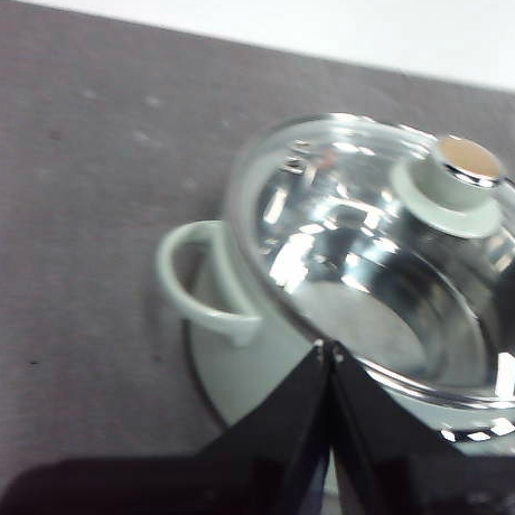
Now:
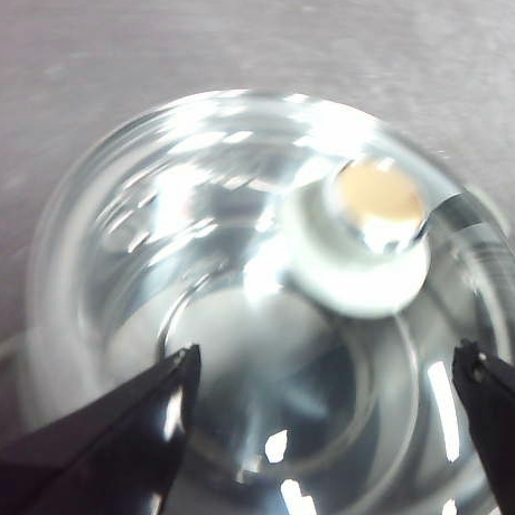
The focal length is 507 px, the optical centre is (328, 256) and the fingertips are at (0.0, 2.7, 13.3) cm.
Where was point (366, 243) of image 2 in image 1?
[460, 177]
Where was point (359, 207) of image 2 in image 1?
[455, 163]
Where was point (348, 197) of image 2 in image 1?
[448, 157]
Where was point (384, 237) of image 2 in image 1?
[472, 176]
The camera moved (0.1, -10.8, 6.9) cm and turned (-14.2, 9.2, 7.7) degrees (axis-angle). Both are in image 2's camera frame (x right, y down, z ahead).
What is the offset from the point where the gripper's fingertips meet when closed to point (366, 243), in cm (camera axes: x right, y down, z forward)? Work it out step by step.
Match in image 1: (460, 177)
Lens distortion: small
With the camera's turn undone = (460, 177) rotated by (14.2, -9.2, -7.7) degrees = (361, 32)
Parallax in y = 32 - 243 = -211 px
Pixels from centre = 32 - 256 = -224 px
Depth = (focal length · move down - pixels from centre · move ahead) / parallax = (507 · (-10.8) - (-224) · 6.9) / (-211) = (-5475.6 - (-1545.6)) / (-211) = -3930 / (-211) = 18.6 cm
Right of the camera = (x - centre x) · depth / focal length = (366 - 328) · 18.6 / 507 = 1.4 cm
Down from the camera = (y - centre y) · depth / focal length = (243 - 256) · 18.6 / 507 = -0.5 cm
From the fingertips = (right, down, depth) - fingertips = (1.4, -0.5, 18.6) - (0.0, 2.7, 13.3) = (1.4, -3.2, 5.3) cm
Between the fingers? no
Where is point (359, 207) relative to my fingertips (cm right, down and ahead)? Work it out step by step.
Match in image 1: (455, 163)
Lens distortion: small
With the camera's turn undone = (455, 163) rotated by (14.2, -9.2, -7.7) degrees = (355, 16)
Parallax in y = 16 - 207 = -191 px
Pixels from centre = 16 - 256 = -240 px
Depth = (focal length · move down - pixels from centre · move ahead) / parallax = (507 · (-10.8) - (-240) · 6.9) / (-191) = (-5475.6 - (-1656)) / (-191) = -3819.6 / (-191) = 20.0 cm
Right of the camera = (x - centre x) · depth / focal length = (359 - 328) · 20.0 / 507 = 1.2 cm
Down from the camera = (y - centre y) · depth / focal length = (207 - 256) · 20.0 / 507 = -1.9 cm
From the fingertips = (right, down, depth) - fingertips = (1.2, -1.9, 20.0) - (0.0, 2.7, 13.3) = (1.2, -4.6, 6.7) cm
Between the fingers? no
